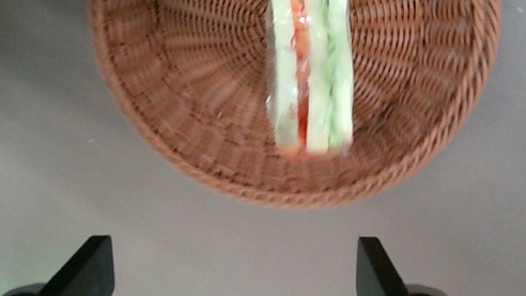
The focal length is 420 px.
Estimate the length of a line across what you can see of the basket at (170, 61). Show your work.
Real size ≈ 29.1 cm
Edges: (91, 27), (499, 27)
Size in pixels = 499 - 91 = 408 px
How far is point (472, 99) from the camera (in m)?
0.284
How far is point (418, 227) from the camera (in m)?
0.403
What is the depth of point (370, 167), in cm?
33.2
